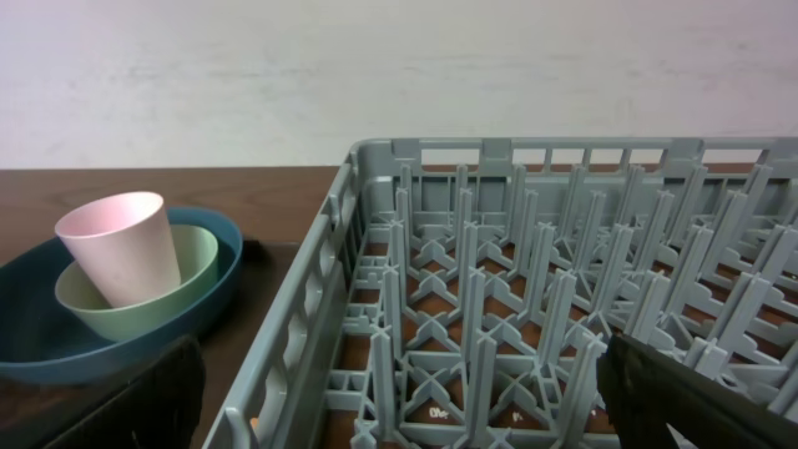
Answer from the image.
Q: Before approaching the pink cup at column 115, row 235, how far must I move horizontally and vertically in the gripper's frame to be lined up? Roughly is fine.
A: Left: 20 centimeters, down: 6 centimeters
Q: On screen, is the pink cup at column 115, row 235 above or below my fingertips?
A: Above
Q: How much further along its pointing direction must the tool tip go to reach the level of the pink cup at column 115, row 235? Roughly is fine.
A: About 19 centimeters
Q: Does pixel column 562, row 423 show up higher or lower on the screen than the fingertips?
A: Lower
